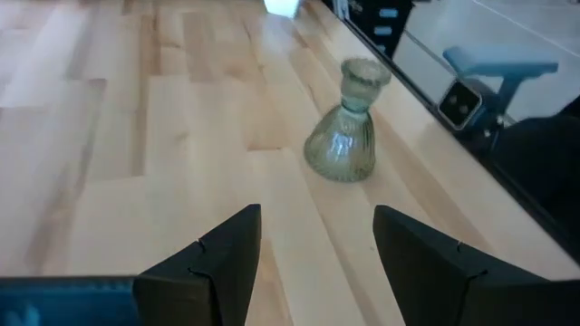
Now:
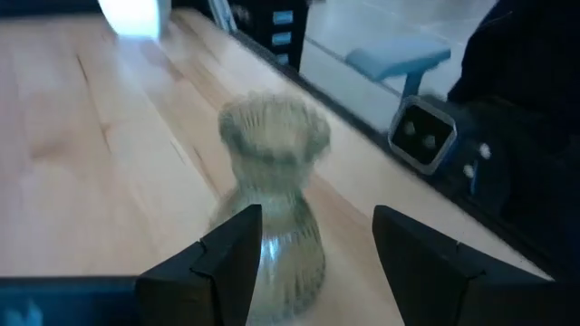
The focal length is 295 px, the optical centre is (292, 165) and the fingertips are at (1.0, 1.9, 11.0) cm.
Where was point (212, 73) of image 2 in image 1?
[325, 46]
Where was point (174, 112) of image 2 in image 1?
[299, 65]
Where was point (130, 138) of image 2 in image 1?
[274, 74]
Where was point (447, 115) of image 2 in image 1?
[477, 89]
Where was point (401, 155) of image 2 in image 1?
[444, 118]
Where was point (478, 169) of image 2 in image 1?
[498, 135]
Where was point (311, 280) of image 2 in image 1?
[365, 167]
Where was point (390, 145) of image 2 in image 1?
[438, 111]
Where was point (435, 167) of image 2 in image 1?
[463, 125]
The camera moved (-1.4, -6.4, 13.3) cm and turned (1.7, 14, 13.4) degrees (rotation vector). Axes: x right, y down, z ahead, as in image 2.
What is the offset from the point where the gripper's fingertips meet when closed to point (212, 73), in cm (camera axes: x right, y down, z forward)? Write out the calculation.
Match in image 1: (325, 46)
Lens distortion: small
Without the rotation = (325, 46) rotated by (-1.7, -14, -13.4) degrees = (226, 58)
Shift in y = 58 − 73 = -15 px
Pixels from centre = 58 − 165 = -107 px
Depth = (focal length × move down − pixels from centre × move ahead) / shift = (295 × (-6.4) − (-107) × 13.3) / (-15) = (-1888 − (-1423.1)) / (-15) = -464.9 / (-15) = 31.0 cm
Right of the camera = (x − centre x) × depth / focal length = (212 − 292) × 31.0 / 295 = -8.4 cm
Down from the camera = (y − centre y) × depth / focal length = (73 − 165) × 31.0 / 295 = -9.7 cm
Offset = (right, down, depth) − fingertips = (-8.4, -9.7, 31.0) − (1.0, 1.9, 11.0) = (-9.4, -11.6, 20.0) cm
Between the fingers? no
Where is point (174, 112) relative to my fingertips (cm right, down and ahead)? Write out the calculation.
Match in image 1: (299, 65)
Lens distortion: small
Without the rotation = (299, 65) rotated by (-1.7, -14, -13.4) degrees = (203, 81)
Shift in y = 81 − 112 = -31 px
Pixels from centre = 81 − 165 = -84 px
Depth = (focal length × move down − pixels from centre × move ahead) / shift = (295 × (-6.4) − (-84) × 13.3) / (-31) = (-1888 − (-1117.2)) / (-31) = -770.8 / (-31) = 24.9 cm
Right of the camera = (x − centre x) × depth / focal length = (174 − 292) × 24.9 / 295 = -10.0 cm
Down from the camera = (y − centre y) × depth / focal length = (112 − 165) × 24.9 / 295 = -4.5 cm
Offset = (right, down, depth) − fingertips = (-10.0, -4.5, 24.9) − (1.0, 1.9, 11.0) = (-11.0, -6.4, 13.9) cm
Between the fingers? no
